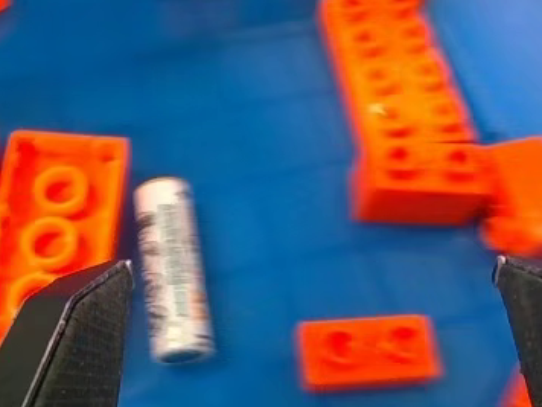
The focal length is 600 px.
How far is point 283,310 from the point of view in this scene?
161 millimetres

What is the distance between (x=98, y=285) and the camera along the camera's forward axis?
0.270ft

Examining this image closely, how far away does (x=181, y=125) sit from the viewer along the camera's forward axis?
0.189 meters

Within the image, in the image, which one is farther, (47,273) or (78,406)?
(47,273)

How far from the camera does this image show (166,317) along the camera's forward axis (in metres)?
0.147

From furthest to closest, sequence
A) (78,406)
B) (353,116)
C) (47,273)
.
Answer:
(353,116) > (47,273) > (78,406)

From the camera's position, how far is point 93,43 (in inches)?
8.02

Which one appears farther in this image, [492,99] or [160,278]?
[492,99]

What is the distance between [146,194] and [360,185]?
0.199 ft

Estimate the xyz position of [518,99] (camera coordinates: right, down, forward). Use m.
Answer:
(0.075, -0.031, 0.192)

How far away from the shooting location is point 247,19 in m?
0.216

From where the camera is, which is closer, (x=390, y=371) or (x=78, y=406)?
(x=78, y=406)

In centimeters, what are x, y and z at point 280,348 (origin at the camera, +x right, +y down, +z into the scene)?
(0.2, 3.8, 15.5)

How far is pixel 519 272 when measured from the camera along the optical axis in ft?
0.318

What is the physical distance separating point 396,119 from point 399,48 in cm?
3.0

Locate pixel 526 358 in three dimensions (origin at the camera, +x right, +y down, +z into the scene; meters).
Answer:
(0.040, 0.024, 0.096)

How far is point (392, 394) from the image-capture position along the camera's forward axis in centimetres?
15.2

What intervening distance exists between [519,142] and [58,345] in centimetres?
14.7

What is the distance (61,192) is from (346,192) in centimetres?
8.2

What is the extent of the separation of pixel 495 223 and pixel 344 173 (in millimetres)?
45

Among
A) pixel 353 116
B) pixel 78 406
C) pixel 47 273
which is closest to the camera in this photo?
pixel 78 406

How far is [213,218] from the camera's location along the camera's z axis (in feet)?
0.567

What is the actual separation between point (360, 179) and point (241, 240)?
3.9cm
